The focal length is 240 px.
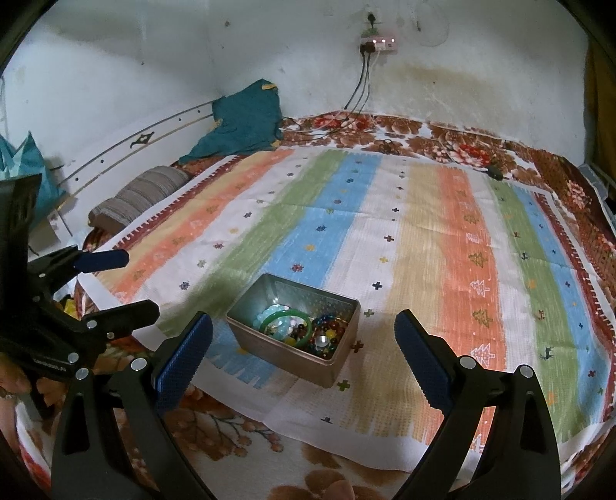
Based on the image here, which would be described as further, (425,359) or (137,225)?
(137,225)

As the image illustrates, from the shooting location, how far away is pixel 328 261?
0.42m

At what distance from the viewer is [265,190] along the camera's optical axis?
0.64 metres

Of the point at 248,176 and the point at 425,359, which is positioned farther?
the point at 248,176

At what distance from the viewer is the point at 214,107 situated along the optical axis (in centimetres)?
114.0

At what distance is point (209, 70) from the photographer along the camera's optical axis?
1036 millimetres

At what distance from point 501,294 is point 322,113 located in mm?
1113

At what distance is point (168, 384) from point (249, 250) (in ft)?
1.32

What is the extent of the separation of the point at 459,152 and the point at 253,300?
0.90 metres

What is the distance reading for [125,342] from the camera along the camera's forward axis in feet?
0.74

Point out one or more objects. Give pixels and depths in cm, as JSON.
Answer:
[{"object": "tin", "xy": [297, 354], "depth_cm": 22.5}]

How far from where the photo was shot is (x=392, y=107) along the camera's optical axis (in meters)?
0.90

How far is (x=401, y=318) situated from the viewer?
0.10 metres

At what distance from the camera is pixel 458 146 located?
736 mm

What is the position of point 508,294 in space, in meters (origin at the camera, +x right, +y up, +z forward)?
(0.356, -0.076, 0.301)

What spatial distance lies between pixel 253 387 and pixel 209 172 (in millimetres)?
825

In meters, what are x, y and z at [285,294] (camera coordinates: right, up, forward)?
(-0.031, -0.062, 0.334)

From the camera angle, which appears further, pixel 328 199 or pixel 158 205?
pixel 158 205
